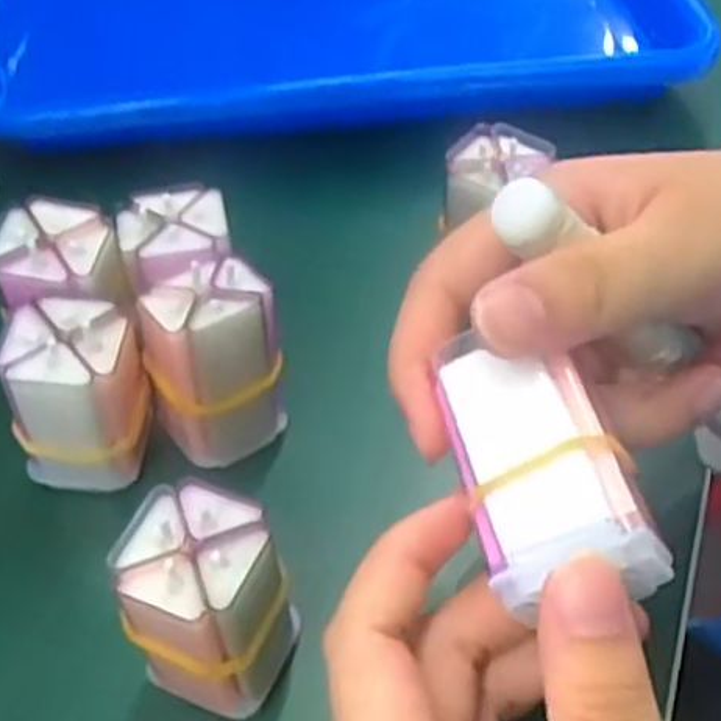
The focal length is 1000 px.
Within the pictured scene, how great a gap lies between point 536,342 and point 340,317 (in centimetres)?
25.4

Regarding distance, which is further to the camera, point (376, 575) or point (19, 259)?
point (19, 259)

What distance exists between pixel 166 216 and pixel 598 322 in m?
0.164

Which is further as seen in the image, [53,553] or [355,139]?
[355,139]

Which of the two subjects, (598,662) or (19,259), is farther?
(19,259)

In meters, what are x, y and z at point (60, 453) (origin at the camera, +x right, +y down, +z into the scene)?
(-0.089, 0.027, 0.306)

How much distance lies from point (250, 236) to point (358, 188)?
2.10 inches

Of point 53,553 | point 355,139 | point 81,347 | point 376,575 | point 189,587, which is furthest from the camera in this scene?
point 355,139

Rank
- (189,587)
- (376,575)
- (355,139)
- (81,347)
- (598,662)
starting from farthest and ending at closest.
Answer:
(355,139) → (81,347) → (189,587) → (376,575) → (598,662)

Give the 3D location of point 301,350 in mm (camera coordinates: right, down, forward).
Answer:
(-27, -5, 458)

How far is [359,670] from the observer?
20.0cm

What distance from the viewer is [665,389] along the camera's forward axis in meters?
0.247

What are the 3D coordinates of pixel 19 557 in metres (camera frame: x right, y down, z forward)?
(-0.106, 0.061, 0.323)

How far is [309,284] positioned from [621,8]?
0.214 m

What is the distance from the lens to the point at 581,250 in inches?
8.48

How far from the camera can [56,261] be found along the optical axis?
30.9 centimetres

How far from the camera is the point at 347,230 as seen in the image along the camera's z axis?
448 millimetres

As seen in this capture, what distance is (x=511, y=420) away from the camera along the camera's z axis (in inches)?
8.91

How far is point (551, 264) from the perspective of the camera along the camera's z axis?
8.36 inches

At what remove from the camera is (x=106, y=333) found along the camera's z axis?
0.293 meters

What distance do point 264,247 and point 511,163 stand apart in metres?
0.149

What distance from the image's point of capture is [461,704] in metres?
0.218

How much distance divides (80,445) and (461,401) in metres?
0.134
